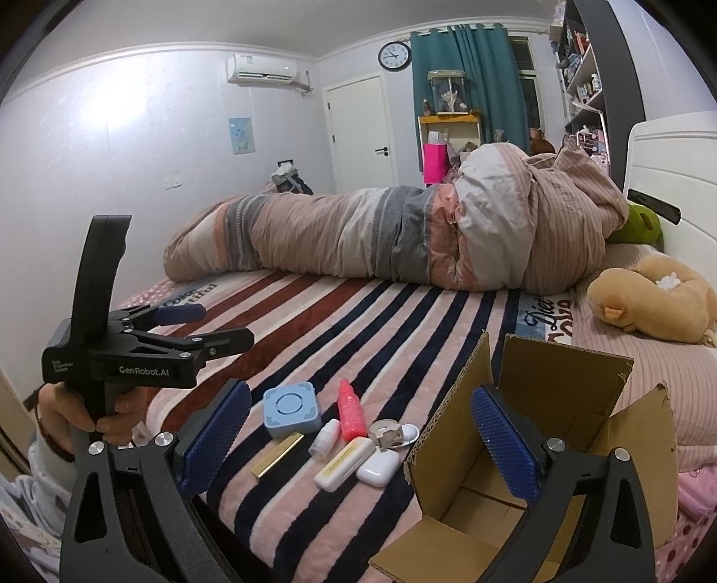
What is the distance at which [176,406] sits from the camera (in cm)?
40.5

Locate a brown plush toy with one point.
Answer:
(654, 301)

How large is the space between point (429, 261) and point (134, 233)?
2.300 meters

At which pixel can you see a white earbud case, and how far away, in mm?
(379, 467), 284 mm

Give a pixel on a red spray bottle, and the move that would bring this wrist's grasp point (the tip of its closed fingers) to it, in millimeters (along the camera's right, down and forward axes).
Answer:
[349, 409], offset (-14, 104, 230)

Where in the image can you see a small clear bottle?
(326,438)

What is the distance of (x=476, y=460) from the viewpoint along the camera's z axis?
0.898ft

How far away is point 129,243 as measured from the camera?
1.634 m

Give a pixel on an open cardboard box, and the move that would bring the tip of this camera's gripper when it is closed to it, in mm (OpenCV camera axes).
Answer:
[573,400], offset (204, 53, 63)

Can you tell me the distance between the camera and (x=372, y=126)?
2873 mm

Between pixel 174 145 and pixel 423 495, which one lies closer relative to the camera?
pixel 423 495

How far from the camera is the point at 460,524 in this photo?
208mm

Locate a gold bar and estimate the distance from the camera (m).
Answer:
[278,454], 0.320 m

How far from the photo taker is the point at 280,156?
2.735 m

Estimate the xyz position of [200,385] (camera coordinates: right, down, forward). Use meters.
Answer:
(-0.304, 0.152, 0.451)

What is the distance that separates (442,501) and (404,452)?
119mm

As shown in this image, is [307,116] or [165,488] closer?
[165,488]

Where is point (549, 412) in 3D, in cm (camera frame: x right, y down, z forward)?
(19.3, 10.8, 21.5)

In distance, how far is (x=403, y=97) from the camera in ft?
8.142

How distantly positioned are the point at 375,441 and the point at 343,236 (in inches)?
21.34

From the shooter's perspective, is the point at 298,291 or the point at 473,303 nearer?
the point at 473,303

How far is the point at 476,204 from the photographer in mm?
532

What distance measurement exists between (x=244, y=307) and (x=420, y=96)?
2.901 metres
